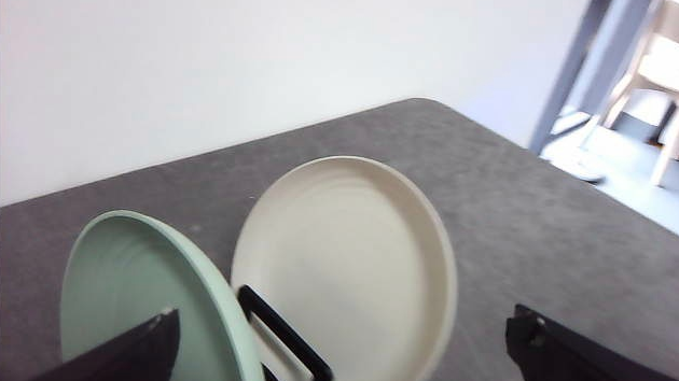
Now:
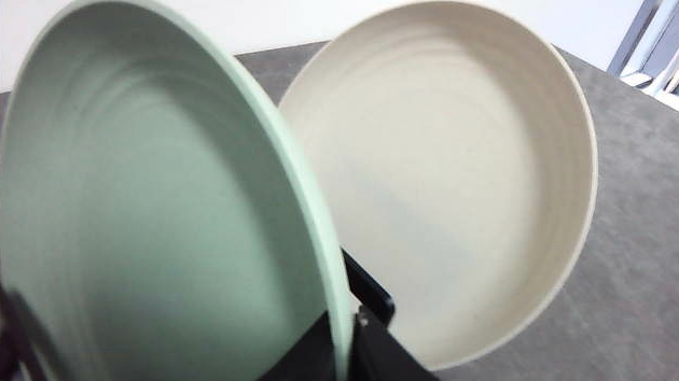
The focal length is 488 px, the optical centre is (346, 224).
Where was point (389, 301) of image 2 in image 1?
[328, 371]
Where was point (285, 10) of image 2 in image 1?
[247, 116]
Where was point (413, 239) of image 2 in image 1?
[347, 320]
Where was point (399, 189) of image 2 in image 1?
[336, 283]
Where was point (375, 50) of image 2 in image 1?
[314, 181]
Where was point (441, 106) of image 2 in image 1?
[361, 222]
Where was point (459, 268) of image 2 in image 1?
[379, 341]
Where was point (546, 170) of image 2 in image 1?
[430, 273]
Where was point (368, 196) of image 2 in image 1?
[314, 288]
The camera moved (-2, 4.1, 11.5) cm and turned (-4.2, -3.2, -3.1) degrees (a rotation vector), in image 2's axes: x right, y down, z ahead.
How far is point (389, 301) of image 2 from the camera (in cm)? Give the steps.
In image 1: (328, 371)
Lens distortion: small
With the camera's turn undone = (328, 371) rotated by (4.2, 3.2, 3.1) degrees = (349, 332)
Shift in x = 349 - 389 = -40 px
Pixels from centre = 349 - 346 = 3 px
Depth = (focal length * move right - pixels from centre * move ahead) / shift = (488 * (-2) - 3 * 11.5) / (-40) = (-976 - 34.5) / (-40) = -1010.5 / (-40) = 25.3 cm
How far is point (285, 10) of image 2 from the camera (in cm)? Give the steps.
In image 1: (247, 116)
Lens distortion: small
With the camera's turn undone = (247, 116) rotated by (4.2, 3.2, 3.1) degrees = (280, 74)
Shift in y = 74 - 10 = 64 px
Pixels from centre = 74 - 224 = -150 px
Depth = (focal length * move down - pixels from centre * move ahead) / shift = (488 * 4.1 - (-150) * 11.5) / 64 = (2000.8 - (-1725)) / 64 = 3725.8 / 64 = 58.2 cm
